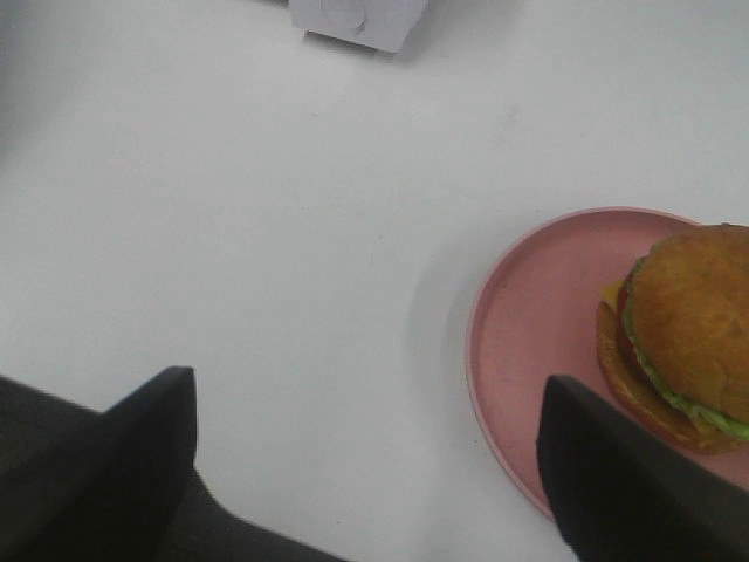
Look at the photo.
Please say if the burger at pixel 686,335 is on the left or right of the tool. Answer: Easy: right.
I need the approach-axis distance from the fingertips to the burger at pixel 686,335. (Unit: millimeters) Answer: 139 mm forward.
